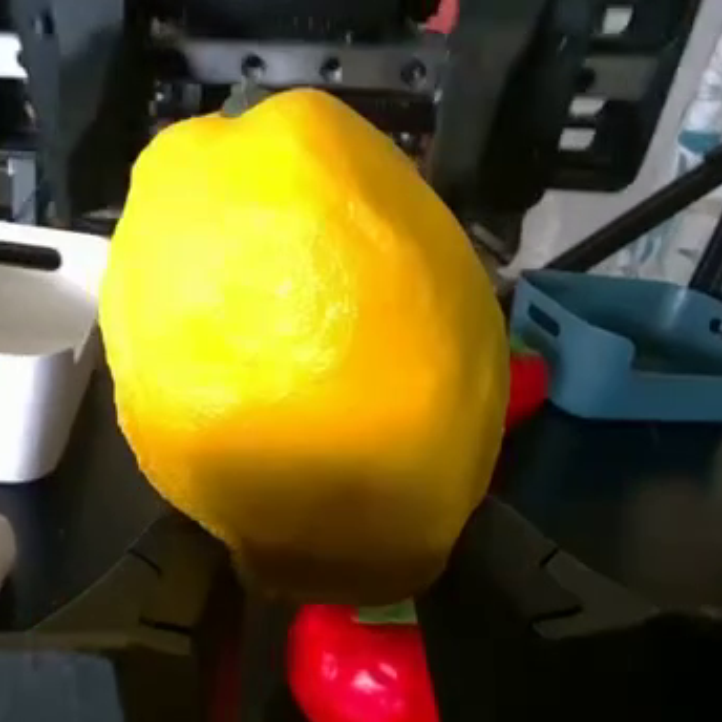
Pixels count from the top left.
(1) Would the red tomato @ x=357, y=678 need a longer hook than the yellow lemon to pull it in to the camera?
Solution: yes
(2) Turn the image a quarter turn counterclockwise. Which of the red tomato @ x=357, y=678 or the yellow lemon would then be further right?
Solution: the red tomato
